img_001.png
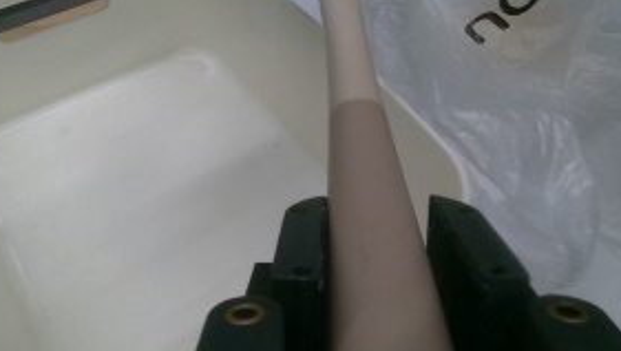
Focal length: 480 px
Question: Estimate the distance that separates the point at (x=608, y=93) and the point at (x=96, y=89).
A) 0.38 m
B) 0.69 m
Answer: A)

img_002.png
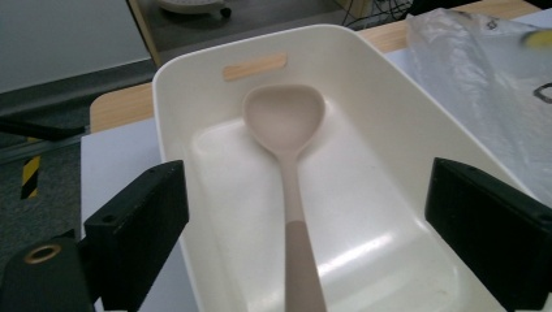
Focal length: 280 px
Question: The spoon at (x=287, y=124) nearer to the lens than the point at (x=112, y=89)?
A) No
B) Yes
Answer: B)

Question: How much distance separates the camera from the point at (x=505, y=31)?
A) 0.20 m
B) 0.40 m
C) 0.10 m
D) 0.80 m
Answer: B)

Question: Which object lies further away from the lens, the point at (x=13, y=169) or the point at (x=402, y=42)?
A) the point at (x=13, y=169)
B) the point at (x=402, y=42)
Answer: A)

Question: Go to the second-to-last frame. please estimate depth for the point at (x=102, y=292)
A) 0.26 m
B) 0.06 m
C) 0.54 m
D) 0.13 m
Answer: A)

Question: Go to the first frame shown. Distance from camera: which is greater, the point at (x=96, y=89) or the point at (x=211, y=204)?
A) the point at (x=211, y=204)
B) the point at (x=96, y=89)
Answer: B)

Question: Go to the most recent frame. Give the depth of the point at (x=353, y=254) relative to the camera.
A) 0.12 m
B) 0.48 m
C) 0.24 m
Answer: C)

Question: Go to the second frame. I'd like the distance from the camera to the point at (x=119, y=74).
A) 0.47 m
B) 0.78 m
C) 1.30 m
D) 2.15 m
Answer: C)

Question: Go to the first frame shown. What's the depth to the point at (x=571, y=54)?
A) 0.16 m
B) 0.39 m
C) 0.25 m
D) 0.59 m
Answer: B)

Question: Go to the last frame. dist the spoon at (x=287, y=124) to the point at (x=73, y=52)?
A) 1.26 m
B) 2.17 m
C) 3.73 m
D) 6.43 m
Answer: A)

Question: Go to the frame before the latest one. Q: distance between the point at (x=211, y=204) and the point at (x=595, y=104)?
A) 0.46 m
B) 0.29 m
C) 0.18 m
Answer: B)

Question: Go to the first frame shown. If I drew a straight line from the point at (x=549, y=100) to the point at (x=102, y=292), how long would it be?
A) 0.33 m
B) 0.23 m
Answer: A)

